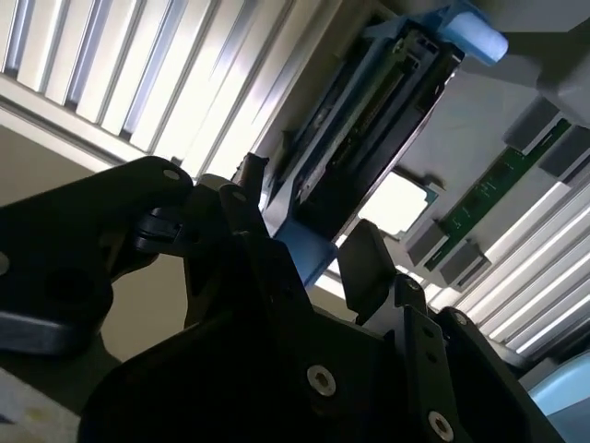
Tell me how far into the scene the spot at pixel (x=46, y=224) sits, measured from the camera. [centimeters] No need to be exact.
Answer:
That's 7 cm.
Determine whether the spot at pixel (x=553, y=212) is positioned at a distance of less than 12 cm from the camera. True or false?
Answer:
False
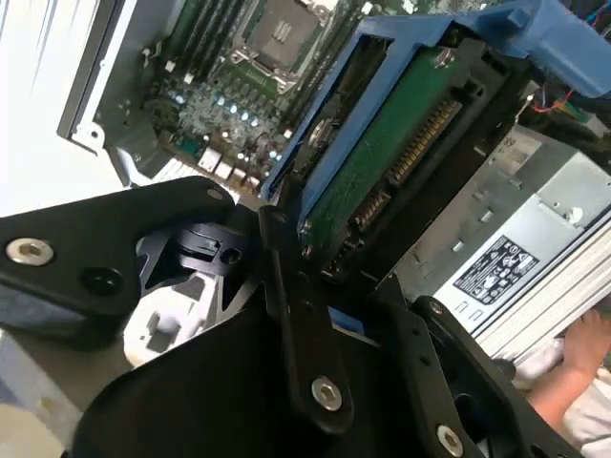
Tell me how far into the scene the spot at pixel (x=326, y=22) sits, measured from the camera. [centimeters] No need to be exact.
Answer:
That's 38 cm.
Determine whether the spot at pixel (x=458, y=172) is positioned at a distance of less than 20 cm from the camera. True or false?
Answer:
True
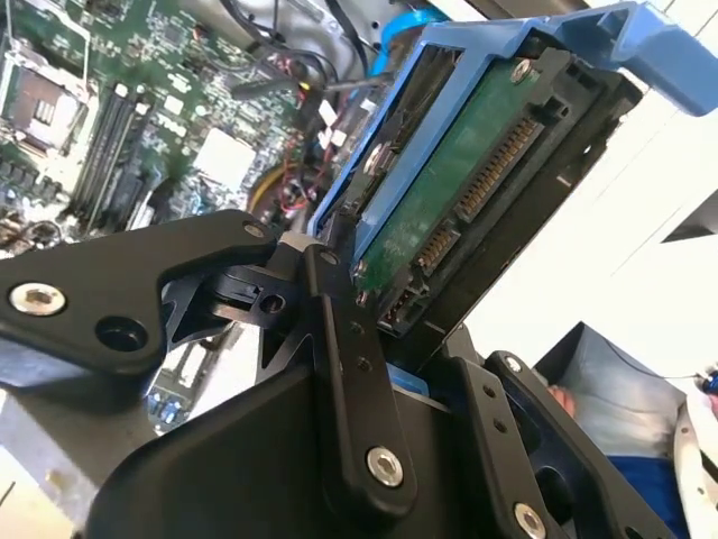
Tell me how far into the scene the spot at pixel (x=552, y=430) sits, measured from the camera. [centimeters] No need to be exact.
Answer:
That's 10 cm.
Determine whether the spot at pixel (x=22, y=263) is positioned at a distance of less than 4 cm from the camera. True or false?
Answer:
False
